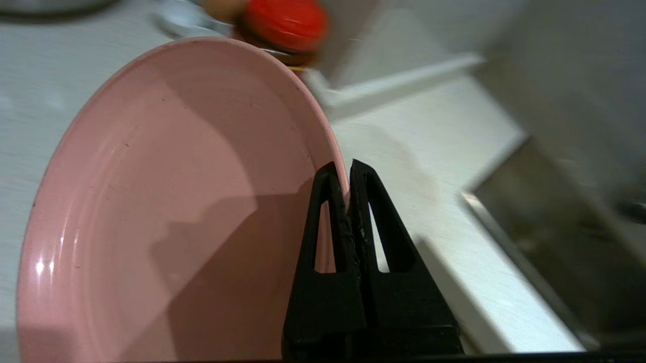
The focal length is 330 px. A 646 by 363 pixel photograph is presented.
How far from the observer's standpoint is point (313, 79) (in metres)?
0.40

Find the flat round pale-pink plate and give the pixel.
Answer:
[166,212]

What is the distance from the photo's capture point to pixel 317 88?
39.7cm

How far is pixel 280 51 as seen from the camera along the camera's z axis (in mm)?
306
